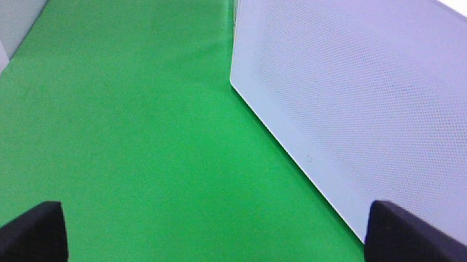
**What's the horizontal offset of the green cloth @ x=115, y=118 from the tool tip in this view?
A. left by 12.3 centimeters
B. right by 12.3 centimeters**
A

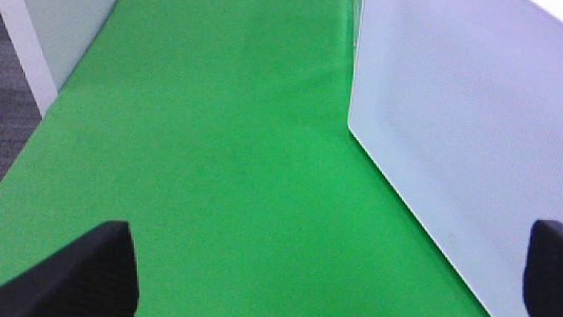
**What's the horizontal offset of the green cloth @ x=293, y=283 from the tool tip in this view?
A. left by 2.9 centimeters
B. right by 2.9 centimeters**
A

